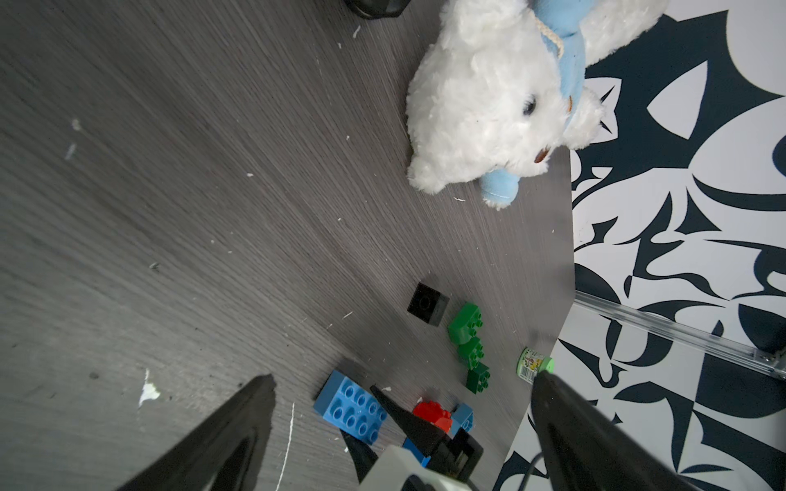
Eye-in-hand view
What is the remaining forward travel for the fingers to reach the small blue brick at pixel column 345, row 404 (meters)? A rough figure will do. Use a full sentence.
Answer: Counting only the direction the gripper points, the small blue brick at pixel column 345, row 404 is ahead of the jaw tips by 0.08 m.
